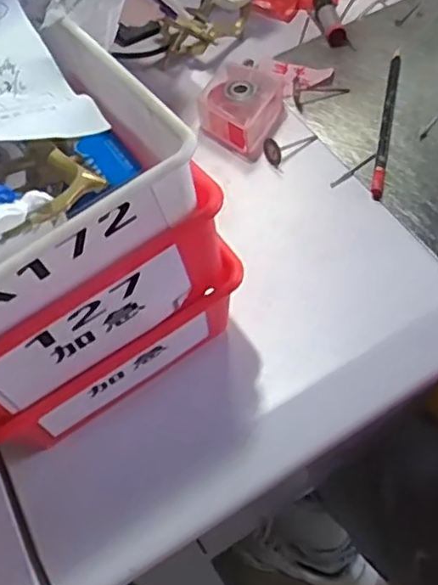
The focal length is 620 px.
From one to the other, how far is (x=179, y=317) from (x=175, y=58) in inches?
11.82

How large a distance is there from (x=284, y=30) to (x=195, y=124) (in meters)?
0.143

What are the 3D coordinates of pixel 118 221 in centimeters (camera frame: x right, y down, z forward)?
(-4.2, -3.0, 26.2)

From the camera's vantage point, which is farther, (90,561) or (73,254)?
(90,561)

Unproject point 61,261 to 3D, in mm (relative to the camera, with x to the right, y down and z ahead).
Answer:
(-65, -13, 261)

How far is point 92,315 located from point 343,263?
0.188 m

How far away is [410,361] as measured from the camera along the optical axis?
0.379 meters

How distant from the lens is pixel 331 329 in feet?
1.281

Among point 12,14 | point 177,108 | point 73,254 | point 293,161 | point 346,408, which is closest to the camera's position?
point 73,254

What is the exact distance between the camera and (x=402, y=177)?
17.29 inches

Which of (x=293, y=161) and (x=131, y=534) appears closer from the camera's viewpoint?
(x=131, y=534)

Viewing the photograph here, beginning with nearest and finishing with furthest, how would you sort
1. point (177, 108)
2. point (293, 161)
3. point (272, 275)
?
point (272, 275) < point (293, 161) < point (177, 108)

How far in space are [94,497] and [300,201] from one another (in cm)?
23.2

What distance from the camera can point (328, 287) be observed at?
1.325 feet

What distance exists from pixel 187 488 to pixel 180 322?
91 millimetres

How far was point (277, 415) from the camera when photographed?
0.362m

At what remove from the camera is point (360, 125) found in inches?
18.51

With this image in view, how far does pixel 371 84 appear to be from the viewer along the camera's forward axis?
48.5 cm

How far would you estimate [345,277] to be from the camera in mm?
406

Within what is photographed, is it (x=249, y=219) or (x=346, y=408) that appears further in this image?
(x=249, y=219)

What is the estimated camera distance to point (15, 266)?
0.247 m

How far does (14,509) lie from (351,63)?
0.408 metres

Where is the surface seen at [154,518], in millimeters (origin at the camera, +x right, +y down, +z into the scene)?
(-33, 117, 339)
